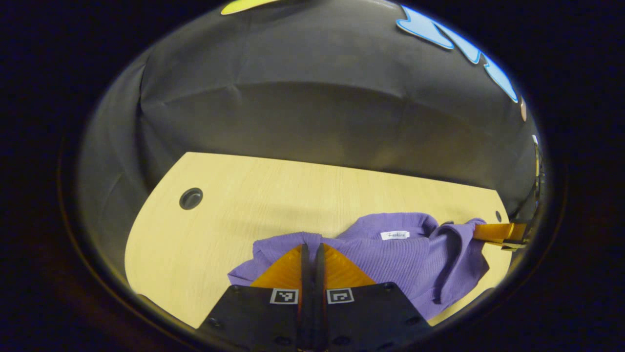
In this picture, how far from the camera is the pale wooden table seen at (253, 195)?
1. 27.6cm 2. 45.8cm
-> 1.
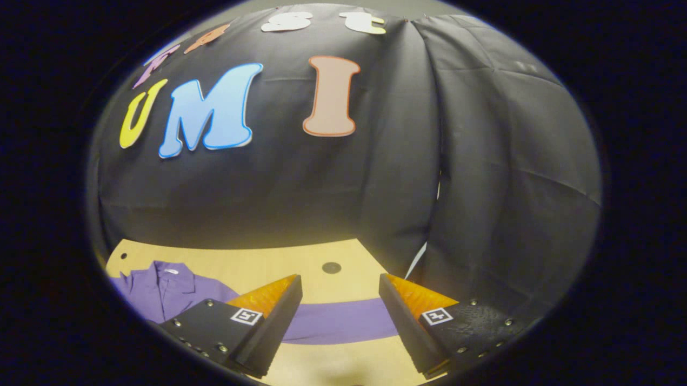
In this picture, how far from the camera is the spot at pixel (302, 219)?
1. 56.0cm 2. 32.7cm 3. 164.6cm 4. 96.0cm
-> 1.
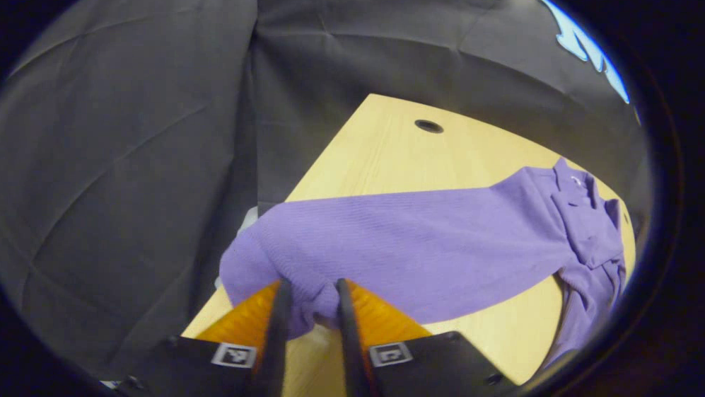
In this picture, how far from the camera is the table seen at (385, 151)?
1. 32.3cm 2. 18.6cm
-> 1.
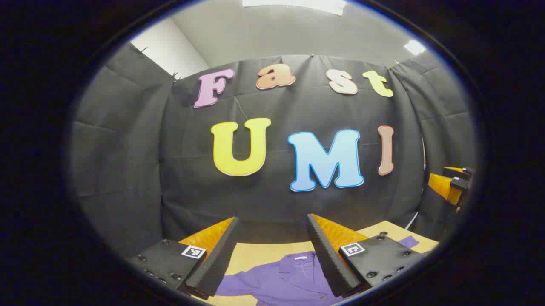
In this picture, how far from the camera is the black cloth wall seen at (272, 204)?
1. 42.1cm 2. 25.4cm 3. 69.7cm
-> 3.
